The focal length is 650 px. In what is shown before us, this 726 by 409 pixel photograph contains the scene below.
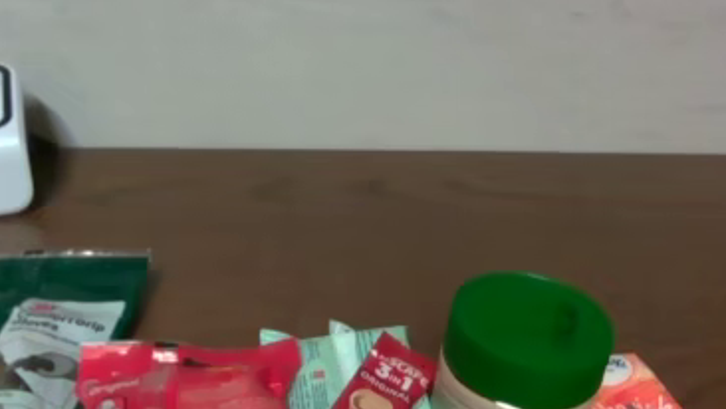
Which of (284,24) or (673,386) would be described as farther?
(284,24)

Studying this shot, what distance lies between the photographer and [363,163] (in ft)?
1.96

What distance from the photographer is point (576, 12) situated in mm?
590

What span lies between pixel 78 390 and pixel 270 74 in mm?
355

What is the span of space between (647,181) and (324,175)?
0.29 meters

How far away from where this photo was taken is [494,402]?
258 millimetres

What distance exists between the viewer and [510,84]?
2.010 feet

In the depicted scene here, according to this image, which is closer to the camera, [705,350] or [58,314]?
[58,314]

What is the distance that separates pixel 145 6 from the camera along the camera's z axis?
54.0 cm

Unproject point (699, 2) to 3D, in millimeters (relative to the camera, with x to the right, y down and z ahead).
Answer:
(290, -174, 600)

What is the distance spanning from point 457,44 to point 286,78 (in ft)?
0.51

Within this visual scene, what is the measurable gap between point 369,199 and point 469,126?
5.91 inches

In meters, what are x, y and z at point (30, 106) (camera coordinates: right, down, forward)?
(-0.303, -0.090, 0.564)

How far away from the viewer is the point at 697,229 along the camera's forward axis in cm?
53.1

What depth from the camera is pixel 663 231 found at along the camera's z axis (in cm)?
52.4

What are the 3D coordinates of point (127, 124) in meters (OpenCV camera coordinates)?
(-0.219, -0.075, 0.584)

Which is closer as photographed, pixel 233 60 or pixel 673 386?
pixel 673 386

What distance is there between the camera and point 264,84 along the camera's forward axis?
1.915ft

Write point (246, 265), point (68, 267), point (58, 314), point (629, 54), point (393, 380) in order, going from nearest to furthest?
point (393, 380), point (58, 314), point (68, 267), point (246, 265), point (629, 54)

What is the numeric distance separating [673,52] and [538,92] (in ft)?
0.40

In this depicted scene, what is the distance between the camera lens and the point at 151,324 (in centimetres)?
37.2

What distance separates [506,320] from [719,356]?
199mm

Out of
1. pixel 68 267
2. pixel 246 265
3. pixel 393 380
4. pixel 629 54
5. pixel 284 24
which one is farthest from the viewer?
pixel 629 54
